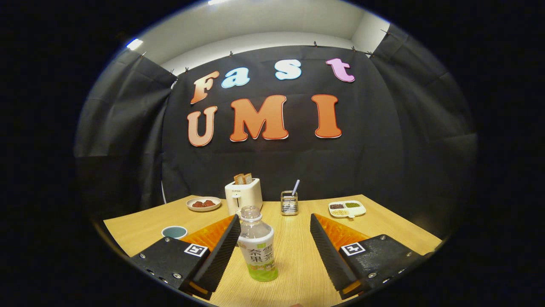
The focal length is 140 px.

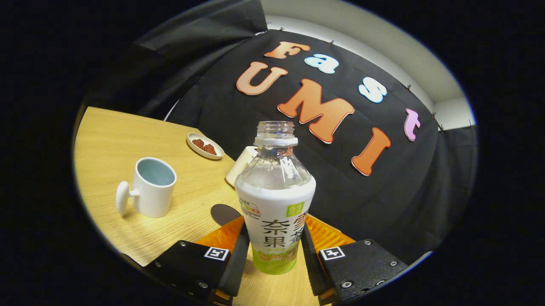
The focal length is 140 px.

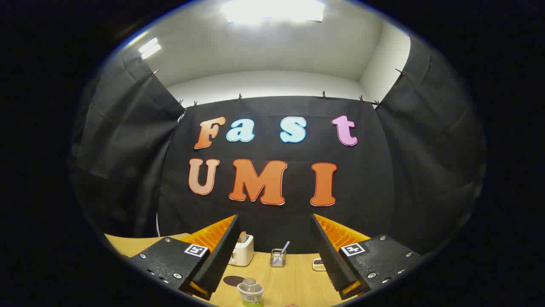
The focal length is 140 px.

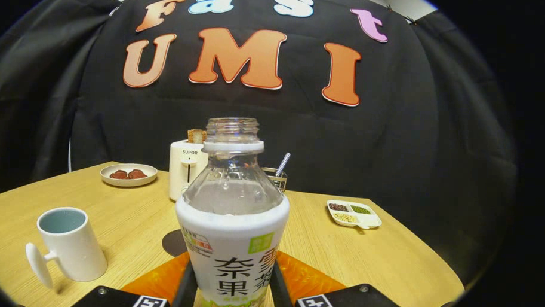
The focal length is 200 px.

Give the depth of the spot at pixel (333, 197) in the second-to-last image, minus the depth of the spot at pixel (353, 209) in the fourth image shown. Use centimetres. 23.3 cm
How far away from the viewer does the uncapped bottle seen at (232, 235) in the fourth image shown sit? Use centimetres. about 7.4 cm
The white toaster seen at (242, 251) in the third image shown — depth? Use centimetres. about 45.9 cm
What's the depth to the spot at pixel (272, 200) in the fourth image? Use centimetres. about 8.9 cm
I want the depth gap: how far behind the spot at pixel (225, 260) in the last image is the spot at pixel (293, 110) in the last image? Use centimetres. about 58.1 cm
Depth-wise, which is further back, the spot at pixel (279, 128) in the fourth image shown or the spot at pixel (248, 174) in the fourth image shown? the spot at pixel (279, 128) in the fourth image shown
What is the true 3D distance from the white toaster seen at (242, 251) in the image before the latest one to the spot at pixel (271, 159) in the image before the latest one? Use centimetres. about 62.3 cm
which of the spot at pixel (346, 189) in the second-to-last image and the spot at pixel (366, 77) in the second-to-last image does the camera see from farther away the spot at pixel (366, 77) in the second-to-last image
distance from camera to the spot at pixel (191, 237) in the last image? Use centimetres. about 7.8 cm
